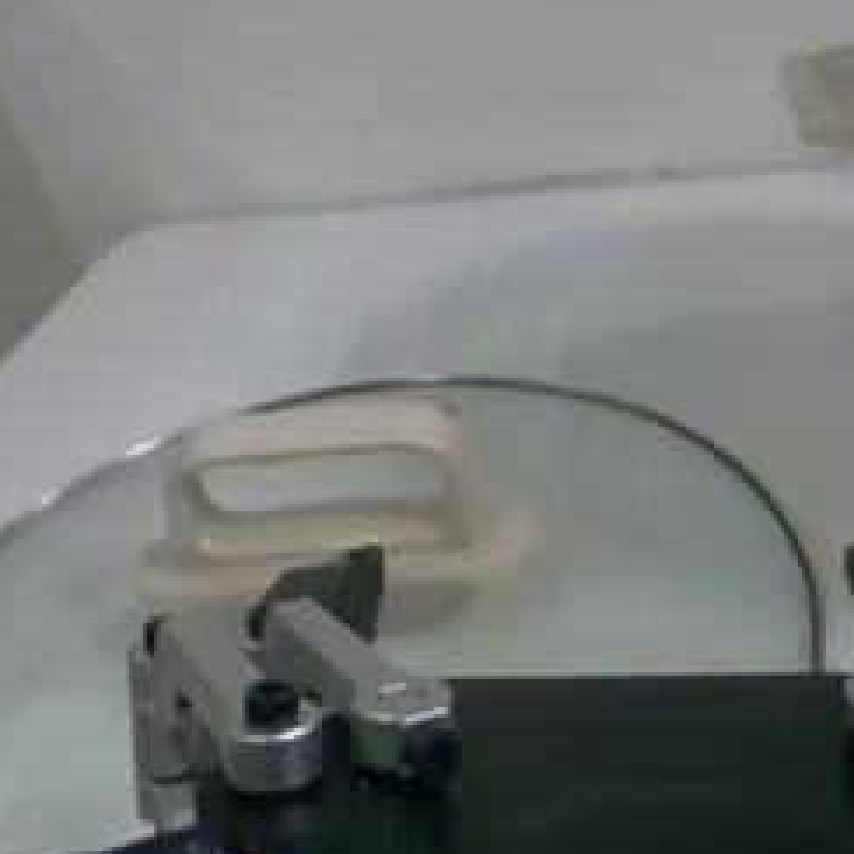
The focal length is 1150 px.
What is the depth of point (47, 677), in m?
0.339
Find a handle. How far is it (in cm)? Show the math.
Position in the image: (348, 474)
Endpoints: (171, 491), (468, 470)
Apparent size = √((468 − 171)² + (491 − 470)²) = 298 px
Real size ≈ 8.3 cm
Depth = focal length × real size / apparent size = 1150 × 8.3 / 298 = 32.0 cm
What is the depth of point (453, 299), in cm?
56.4
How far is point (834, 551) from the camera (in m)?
0.361
